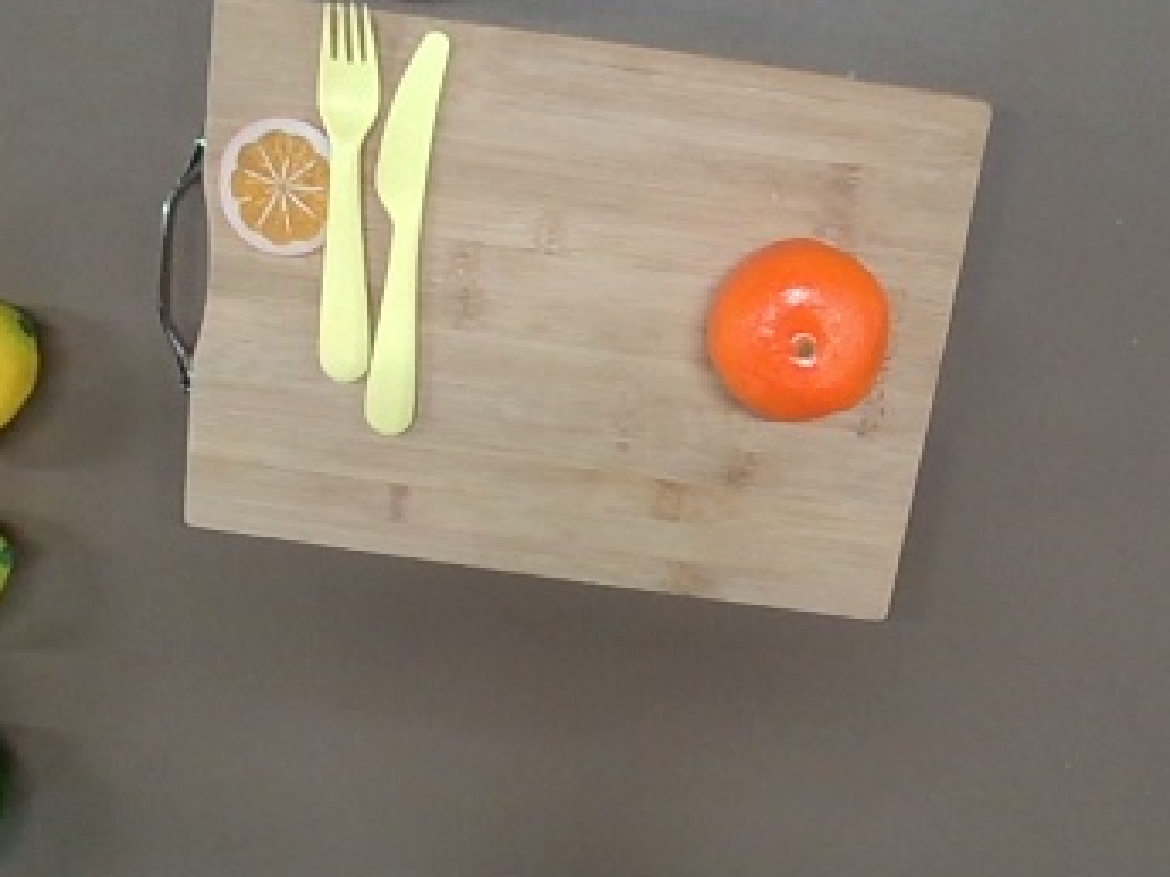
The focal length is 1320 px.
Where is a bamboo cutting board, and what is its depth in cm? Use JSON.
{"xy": [579, 443], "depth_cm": 59.3}
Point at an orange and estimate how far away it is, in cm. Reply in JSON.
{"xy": [797, 307], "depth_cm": 52.2}
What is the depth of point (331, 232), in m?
0.56
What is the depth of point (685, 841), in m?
0.65
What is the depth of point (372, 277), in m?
0.57
